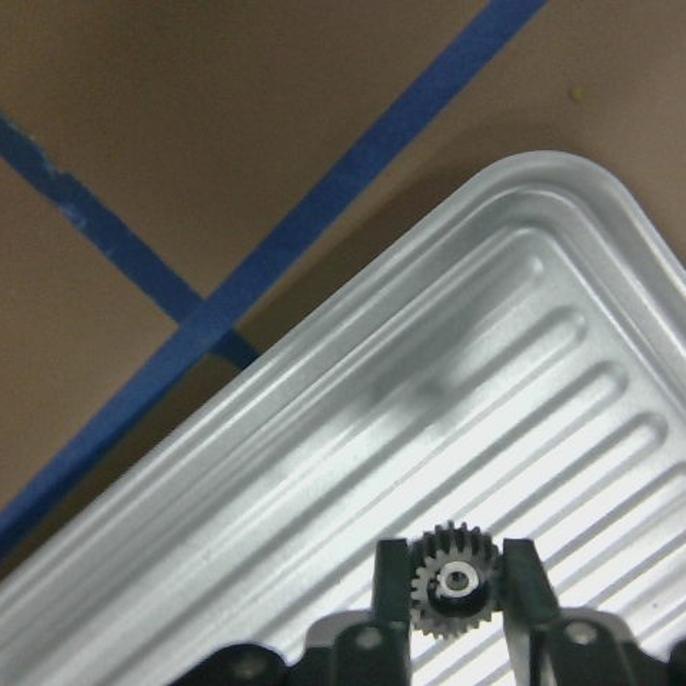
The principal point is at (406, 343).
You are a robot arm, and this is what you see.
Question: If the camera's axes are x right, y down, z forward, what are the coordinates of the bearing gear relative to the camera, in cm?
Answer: (1.1, 4.7, 14.5)

